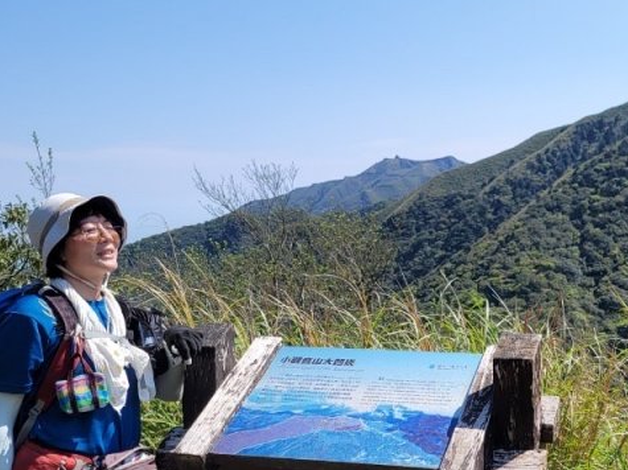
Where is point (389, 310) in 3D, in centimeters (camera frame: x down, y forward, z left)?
(39, 417, -39)

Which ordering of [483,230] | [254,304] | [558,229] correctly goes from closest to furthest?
[254,304] → [558,229] → [483,230]

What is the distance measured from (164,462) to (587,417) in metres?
1.71

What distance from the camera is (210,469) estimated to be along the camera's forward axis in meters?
2.17

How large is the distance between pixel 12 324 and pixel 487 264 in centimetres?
1778

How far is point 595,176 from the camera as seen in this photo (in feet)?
129

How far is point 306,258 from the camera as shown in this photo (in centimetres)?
1788

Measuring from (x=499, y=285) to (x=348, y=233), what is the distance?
29.4ft

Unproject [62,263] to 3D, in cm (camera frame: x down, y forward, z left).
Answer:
(8, 228, 65)

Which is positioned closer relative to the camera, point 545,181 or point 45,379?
point 45,379

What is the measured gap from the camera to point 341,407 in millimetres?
2176

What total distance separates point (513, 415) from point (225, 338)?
911 mm

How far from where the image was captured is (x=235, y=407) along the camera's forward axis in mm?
2302

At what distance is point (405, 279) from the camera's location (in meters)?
5.06

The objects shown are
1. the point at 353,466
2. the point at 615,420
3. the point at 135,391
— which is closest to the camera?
the point at 353,466

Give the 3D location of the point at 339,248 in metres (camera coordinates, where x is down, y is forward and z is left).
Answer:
(0.33, 18.36, -0.59)

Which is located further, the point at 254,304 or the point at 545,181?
the point at 545,181

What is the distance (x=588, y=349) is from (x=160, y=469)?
7.55 feet

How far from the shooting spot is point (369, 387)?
2.23 meters

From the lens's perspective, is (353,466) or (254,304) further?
(254,304)

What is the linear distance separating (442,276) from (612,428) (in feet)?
5.35

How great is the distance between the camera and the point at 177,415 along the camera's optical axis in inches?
135

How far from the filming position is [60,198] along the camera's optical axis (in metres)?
2.26
